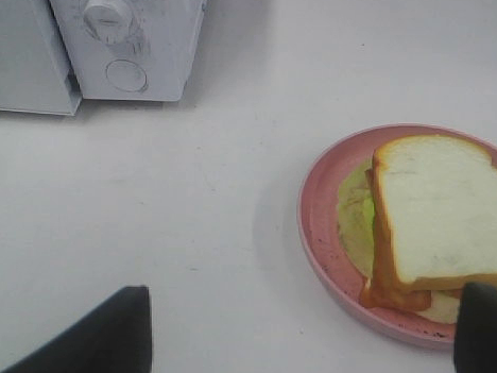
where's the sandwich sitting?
the sandwich is on a pink plate.

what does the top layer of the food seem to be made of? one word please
bread

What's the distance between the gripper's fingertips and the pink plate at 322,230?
304 mm

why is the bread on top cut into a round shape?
it isn't round, the slice of bread is roughly square.

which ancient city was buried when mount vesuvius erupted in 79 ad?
pompeii was buried by that eruption, along with nearby towns like herculaneum.

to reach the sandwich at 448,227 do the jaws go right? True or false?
True

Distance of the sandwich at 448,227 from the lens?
378 mm

